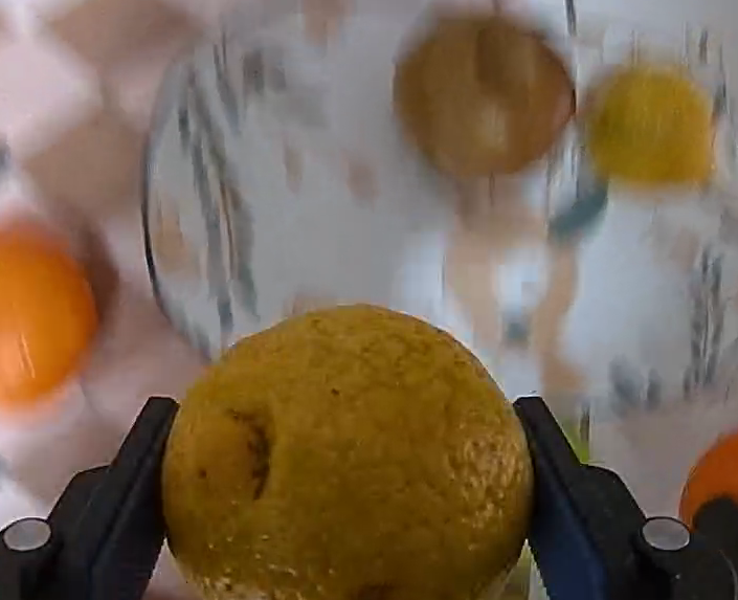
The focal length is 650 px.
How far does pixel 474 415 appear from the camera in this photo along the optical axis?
0.305ft

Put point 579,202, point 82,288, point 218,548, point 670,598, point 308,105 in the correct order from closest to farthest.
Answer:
point 670,598, point 218,548, point 82,288, point 308,105, point 579,202

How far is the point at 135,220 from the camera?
0.796 feet

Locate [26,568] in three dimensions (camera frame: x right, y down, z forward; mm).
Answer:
(-42, 35, 68)

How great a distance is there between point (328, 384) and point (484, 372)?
2.8cm

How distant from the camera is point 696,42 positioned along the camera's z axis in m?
0.31

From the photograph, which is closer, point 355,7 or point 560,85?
point 560,85

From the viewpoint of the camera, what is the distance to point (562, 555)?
8.7 cm

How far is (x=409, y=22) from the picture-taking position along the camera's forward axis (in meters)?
0.26

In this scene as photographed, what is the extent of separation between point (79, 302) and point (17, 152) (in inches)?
3.11

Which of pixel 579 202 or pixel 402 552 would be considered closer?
pixel 402 552

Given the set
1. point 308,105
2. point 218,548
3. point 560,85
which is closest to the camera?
point 218,548

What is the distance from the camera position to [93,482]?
90 millimetres

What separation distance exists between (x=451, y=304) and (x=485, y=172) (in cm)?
5.8

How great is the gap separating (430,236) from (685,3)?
8.71 inches

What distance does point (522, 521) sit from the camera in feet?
0.32

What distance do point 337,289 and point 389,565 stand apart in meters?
0.18

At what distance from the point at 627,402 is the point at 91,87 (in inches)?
11.18

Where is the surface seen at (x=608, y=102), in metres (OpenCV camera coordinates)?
(0.098, -0.078, 0.239)

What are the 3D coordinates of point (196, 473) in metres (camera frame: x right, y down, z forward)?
(-0.025, 0.026, 0.088)

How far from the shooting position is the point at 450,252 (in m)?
0.27

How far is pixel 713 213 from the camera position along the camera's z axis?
0.31 metres

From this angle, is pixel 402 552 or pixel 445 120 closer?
pixel 402 552
